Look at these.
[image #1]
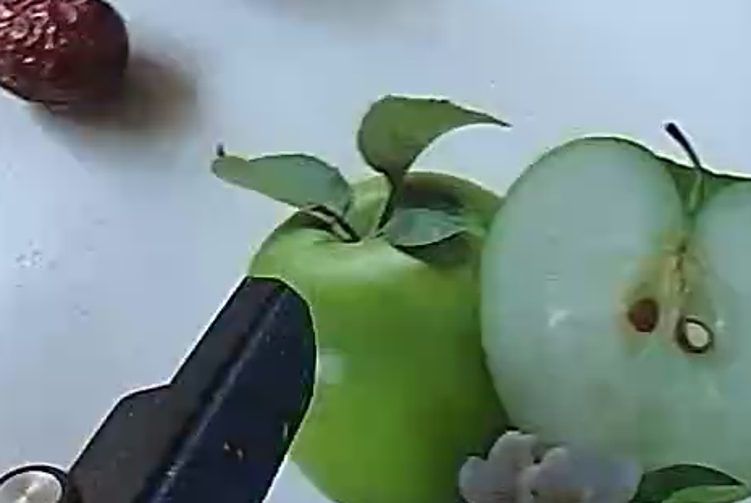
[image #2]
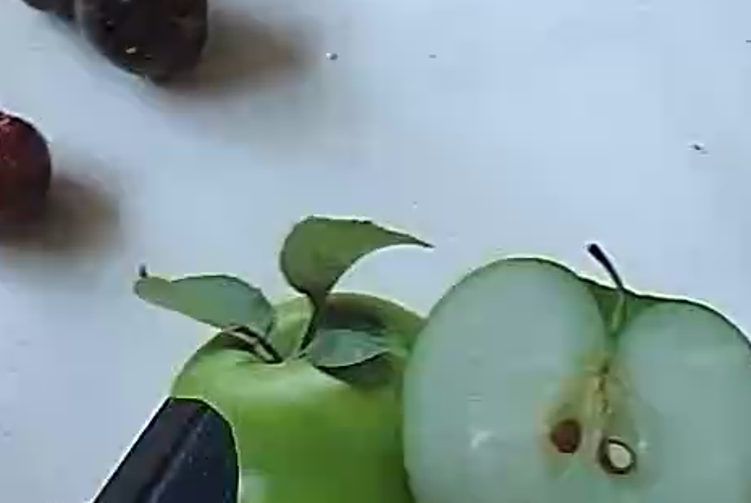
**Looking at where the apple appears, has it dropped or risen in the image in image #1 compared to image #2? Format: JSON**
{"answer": "risen"}

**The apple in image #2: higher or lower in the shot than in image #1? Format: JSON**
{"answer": "lower"}

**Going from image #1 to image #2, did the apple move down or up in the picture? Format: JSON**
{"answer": "down"}

